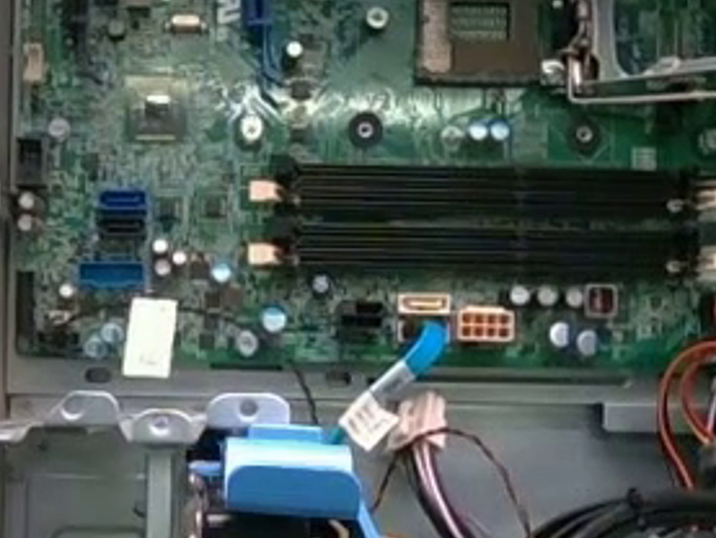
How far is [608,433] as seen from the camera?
37.3 cm

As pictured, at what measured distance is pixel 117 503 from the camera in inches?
13.77

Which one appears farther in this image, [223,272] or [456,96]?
[456,96]

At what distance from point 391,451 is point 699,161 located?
145 millimetres

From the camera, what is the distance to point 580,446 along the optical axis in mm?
371

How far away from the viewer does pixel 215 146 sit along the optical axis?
1.164 feet

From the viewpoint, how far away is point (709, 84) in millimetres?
372

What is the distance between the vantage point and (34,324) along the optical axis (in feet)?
1.11

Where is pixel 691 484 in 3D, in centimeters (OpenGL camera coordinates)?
(10.9, -7.2, -35.0)

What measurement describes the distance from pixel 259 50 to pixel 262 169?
0.04 metres

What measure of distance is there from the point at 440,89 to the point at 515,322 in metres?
0.08

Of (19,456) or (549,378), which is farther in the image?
(549,378)

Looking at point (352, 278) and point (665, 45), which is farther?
point (665, 45)

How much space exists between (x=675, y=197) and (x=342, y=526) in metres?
0.27

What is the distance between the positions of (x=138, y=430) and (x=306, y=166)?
16.5 centimetres

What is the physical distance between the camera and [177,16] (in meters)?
0.36

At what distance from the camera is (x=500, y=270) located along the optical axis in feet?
1.17

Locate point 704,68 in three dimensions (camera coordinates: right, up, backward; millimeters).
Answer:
(110, 63, -361)

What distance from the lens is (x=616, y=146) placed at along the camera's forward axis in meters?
0.38

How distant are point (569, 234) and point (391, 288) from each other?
62 millimetres

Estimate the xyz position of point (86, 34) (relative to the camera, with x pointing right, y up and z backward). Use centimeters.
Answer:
(-9.3, 8.0, -35.3)
